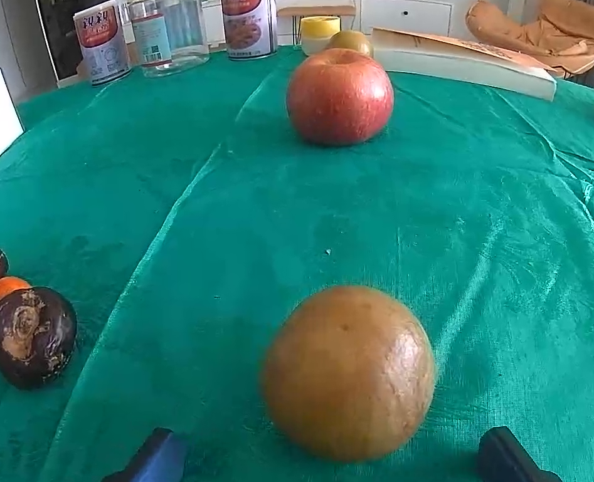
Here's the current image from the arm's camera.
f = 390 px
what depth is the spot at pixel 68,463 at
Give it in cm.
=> The camera is 10.3 cm from the spot at pixel 68,463.
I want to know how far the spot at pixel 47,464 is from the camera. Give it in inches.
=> The depth is 4.0 in.
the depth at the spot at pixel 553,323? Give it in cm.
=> 13.1 cm.
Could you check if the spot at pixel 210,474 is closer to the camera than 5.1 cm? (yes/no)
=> No.
